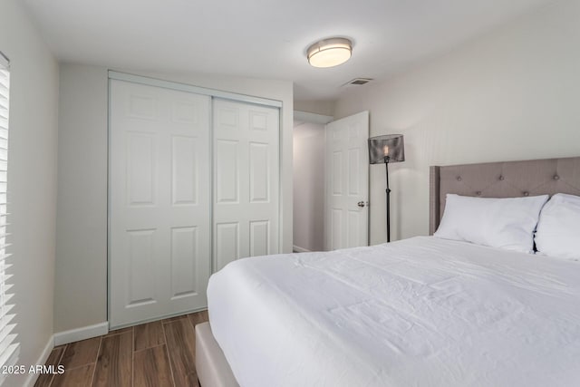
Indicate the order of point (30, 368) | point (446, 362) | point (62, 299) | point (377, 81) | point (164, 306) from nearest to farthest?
point (446, 362), point (30, 368), point (62, 299), point (164, 306), point (377, 81)

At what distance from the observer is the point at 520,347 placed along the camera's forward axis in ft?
2.15

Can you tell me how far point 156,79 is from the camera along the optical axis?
92.9 inches

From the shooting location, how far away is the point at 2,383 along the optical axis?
121cm

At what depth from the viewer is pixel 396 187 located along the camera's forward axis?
2.90m

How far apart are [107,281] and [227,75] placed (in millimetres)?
2096

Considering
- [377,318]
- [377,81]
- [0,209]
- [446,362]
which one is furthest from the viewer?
[377,81]

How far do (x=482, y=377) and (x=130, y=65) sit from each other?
9.09ft

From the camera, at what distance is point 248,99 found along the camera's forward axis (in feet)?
8.99

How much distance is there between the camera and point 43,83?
175cm

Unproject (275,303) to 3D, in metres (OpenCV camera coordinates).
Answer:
(-0.05, 0.38, 0.95)

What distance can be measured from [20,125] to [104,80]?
0.91 m

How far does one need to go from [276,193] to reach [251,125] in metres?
0.77

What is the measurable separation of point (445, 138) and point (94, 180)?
3006 mm

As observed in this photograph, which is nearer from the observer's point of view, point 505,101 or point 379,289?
point 379,289

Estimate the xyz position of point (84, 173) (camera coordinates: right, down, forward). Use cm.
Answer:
(-160, -16, 210)

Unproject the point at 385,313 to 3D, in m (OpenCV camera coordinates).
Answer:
(0.31, 0.38, 0.86)

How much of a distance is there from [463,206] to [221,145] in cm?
215

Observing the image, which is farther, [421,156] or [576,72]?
[421,156]

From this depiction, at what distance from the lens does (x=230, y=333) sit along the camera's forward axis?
1089mm

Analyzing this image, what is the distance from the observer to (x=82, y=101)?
210cm

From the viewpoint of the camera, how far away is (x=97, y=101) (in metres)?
2.14

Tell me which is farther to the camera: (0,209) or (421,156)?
(421,156)
